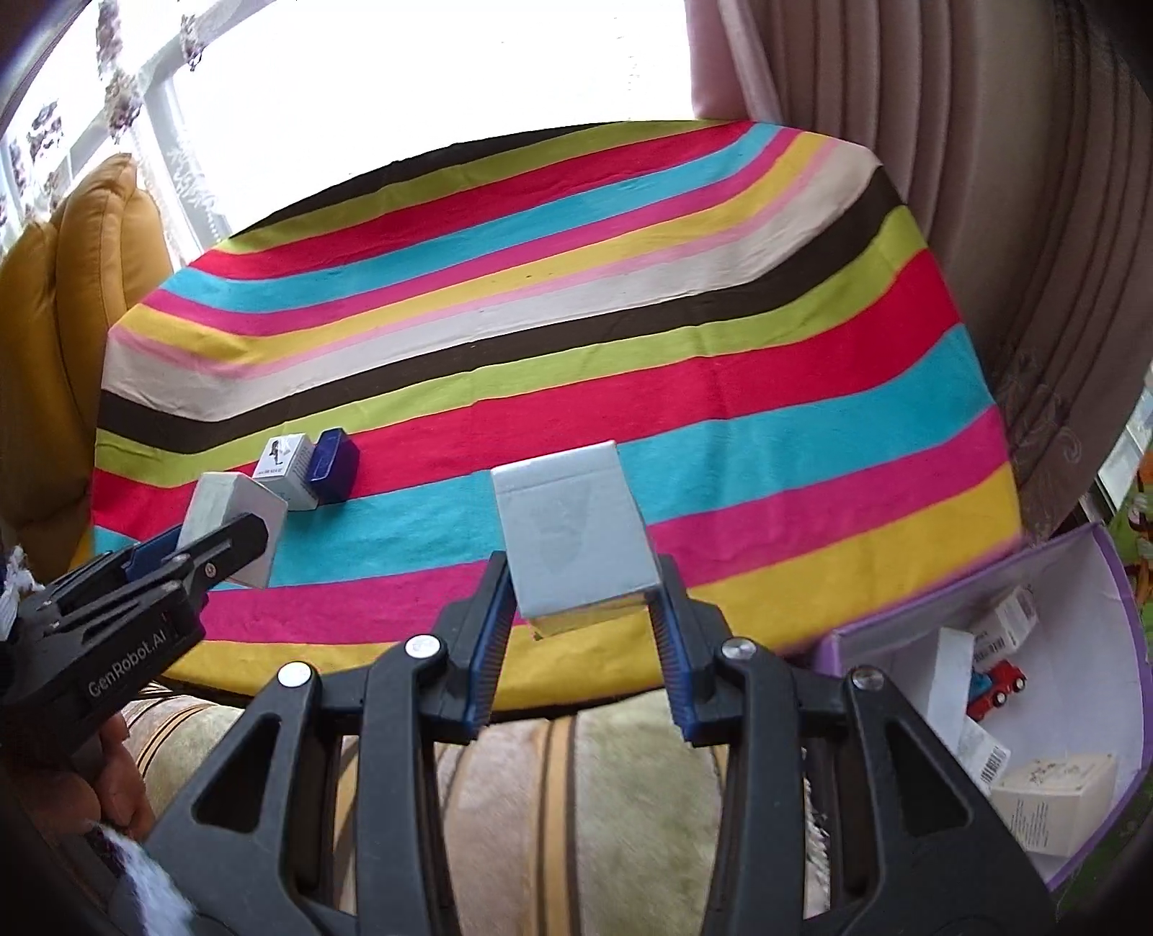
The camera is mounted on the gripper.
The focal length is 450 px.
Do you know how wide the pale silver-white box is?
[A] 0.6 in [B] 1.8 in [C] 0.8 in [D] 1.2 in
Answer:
D
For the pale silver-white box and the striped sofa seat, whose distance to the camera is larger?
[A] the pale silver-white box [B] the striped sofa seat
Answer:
B
